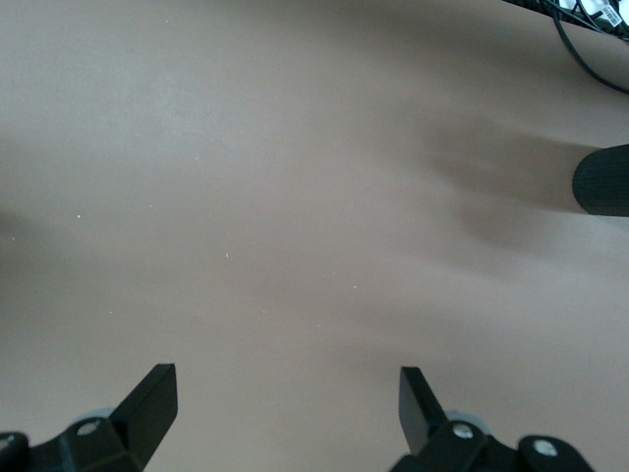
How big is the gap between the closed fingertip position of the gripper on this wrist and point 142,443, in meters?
0.06

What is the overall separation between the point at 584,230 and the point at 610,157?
119 mm

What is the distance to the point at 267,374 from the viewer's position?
0.57 m

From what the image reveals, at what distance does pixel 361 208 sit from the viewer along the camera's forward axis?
0.54 m

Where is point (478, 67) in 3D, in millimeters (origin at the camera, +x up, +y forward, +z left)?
(236, 524, -224)

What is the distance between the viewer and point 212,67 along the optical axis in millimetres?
522

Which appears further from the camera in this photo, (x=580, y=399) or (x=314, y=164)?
(x=580, y=399)

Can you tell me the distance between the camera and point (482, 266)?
55.2cm

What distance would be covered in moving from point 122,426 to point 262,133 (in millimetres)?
466

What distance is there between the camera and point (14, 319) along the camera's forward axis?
557 millimetres

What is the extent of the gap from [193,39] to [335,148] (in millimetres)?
246

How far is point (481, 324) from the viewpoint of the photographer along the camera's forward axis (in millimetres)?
561

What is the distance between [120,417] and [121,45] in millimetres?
557

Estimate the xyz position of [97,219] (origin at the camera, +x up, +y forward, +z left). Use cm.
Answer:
(2.5, 54.2, 31.5)

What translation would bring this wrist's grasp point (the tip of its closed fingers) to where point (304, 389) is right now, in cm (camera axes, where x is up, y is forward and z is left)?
(-16.9, 40.6, 0.8)

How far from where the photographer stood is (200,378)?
1.860ft

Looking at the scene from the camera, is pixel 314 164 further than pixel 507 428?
No

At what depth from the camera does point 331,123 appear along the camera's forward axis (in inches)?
20.90

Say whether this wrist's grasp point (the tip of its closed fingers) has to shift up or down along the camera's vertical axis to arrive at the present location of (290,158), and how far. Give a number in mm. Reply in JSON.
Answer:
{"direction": "up", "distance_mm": 170}

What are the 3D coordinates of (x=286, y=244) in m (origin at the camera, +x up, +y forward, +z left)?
(-0.010, 0.547, 0.044)

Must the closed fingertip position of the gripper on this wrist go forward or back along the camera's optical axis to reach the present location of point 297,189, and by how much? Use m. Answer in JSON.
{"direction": "forward", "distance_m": 0.376}

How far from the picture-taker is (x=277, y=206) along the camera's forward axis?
0.54 m

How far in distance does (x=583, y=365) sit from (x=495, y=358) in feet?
0.44

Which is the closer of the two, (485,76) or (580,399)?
(485,76)

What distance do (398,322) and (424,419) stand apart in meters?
0.46
